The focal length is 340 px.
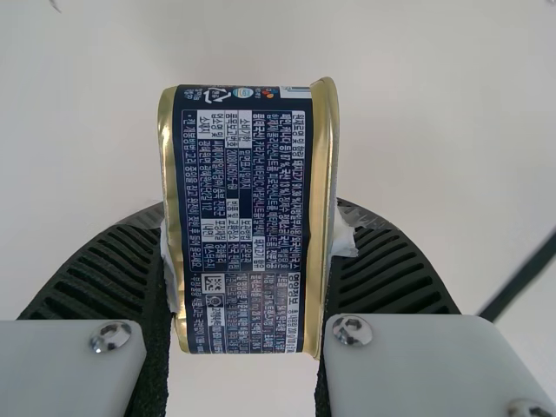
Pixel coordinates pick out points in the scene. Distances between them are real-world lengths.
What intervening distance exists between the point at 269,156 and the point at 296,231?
0.070ft

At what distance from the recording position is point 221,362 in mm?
258

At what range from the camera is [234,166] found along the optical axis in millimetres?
88

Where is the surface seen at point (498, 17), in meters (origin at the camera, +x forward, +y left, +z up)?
(0.272, -0.177, 0.154)

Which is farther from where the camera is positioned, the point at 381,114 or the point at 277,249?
the point at 381,114

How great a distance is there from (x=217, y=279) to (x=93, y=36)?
0.686ft

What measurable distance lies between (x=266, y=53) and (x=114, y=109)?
0.366 feet

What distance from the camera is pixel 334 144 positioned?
88mm

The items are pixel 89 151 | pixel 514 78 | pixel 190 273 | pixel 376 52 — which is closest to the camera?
pixel 190 273

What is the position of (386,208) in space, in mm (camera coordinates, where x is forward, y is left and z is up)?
(270, -85, -1)

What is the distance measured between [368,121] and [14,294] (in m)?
0.28

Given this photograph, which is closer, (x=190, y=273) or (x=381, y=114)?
(x=190, y=273)

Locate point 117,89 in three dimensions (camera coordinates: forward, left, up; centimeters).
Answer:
(22.6, 10.8, 7.9)

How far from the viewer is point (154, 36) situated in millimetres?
227

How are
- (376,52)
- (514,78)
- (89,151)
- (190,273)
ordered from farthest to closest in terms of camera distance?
(514,78) → (376,52) → (89,151) → (190,273)

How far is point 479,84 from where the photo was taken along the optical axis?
0.902ft

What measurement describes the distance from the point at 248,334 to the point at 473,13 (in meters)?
0.30

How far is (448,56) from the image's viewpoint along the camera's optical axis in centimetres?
26.8

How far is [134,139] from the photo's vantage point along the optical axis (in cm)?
23.1

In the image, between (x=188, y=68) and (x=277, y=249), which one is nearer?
(x=277, y=249)

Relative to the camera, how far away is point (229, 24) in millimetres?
235

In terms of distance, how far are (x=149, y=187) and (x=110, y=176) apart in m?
0.03

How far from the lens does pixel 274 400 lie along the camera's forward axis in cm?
26.9
